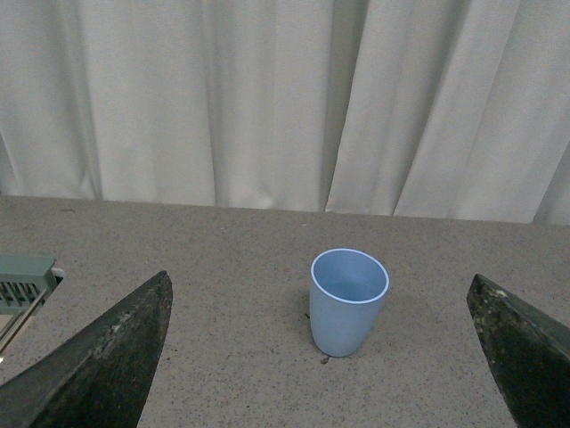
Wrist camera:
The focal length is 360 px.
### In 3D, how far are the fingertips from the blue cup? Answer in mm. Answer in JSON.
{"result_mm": 319}

